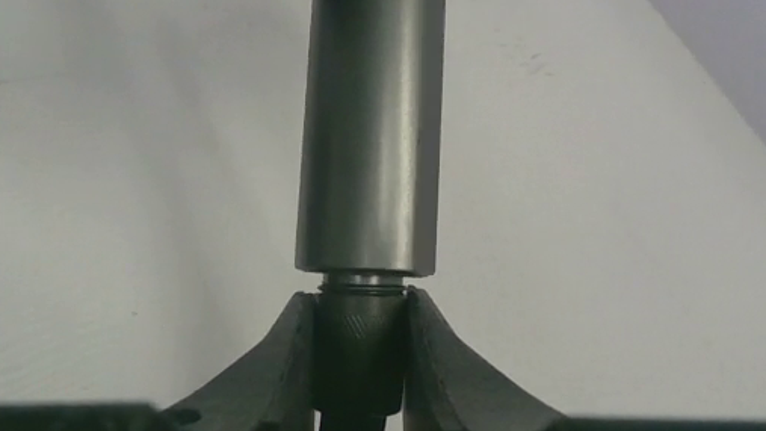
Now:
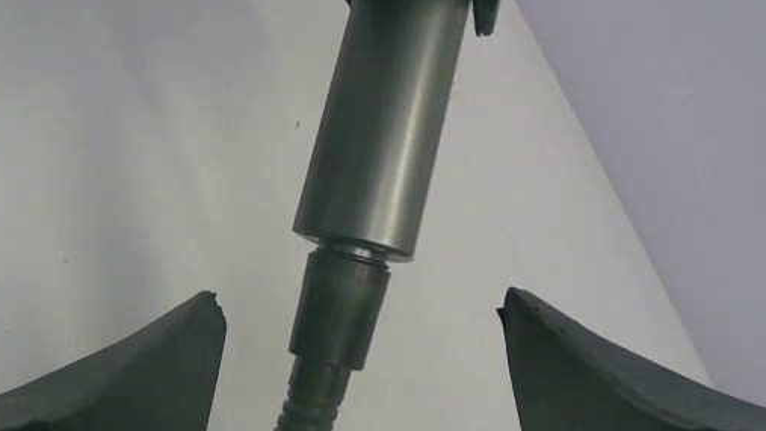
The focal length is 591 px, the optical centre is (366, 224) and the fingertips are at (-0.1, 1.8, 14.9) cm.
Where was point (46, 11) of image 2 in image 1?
[99, 81]
